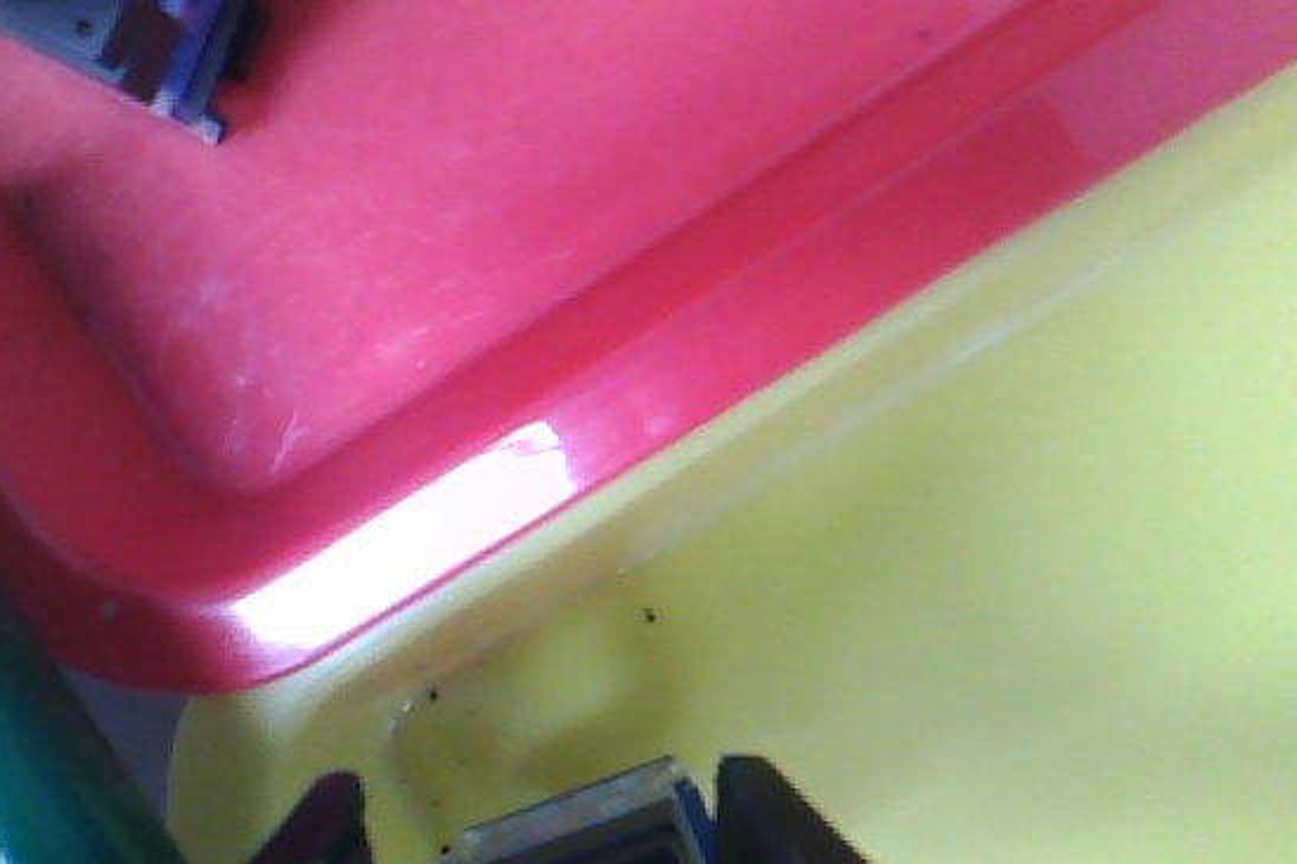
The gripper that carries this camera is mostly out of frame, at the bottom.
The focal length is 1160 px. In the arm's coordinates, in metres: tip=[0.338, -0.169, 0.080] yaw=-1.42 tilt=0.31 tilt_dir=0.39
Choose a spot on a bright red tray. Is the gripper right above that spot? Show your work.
Bright red tray: at (242, 389)
Spot straight below the gripper: (562, 860)
Error right in the image ≈ -0.051 m
Error up in the image ≈ 0.053 m
Image right, in the arm's axes = (cos(yaw), sin(yaw)) = (cos(-1.42), sin(-1.42)) = (0.150, -0.989)
Image up, in the arm's axes = (-sin(yaw), cos(yaw)) = (0.989, 0.150)
Move = error right · image right + error up · image up = -0.051 · (0.150, -0.989) + 0.053 · (0.989, 0.150) = (0.045, 0.058) m
Target = tip + move = (0.338, -0.169) + (0.045, 0.058) = (0.383, -0.111) m
Length of the move = √(0.045² + 0.058²) = 0.073 m
Lined up (within 0.02 m)? 0.073 ≥ 0.02, so no
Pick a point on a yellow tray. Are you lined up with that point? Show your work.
Yellow tray: at (973, 574)
Spot straight below the gripper: (562, 860)
Error right in the image ≈ 0.057 m
Error up in the image ≈ 0.023 m
Image right, in the arm's axes = (cos(yaw), sin(yaw)) = (cos(-1.42), sin(-1.42)) = (0.150, -0.989)
Image up, in the arm's axes = (-sin(yaw), cos(yaw)) = (0.989, 0.150)
Move = error right · image right + error up · image up = 0.057 · (0.150, -0.989) + 0.023 · (0.989, 0.150) = (0.031, -0.053) m
Target = tip + move = (0.338, -0.169) + (0.031, -0.053) = (0.369, -0.222) m
Length of the move = √(0.031² + (-0.053)²) = 0.061 m
Lined up (within 0.02 m)? 0.061 ≥ 0.02, so no
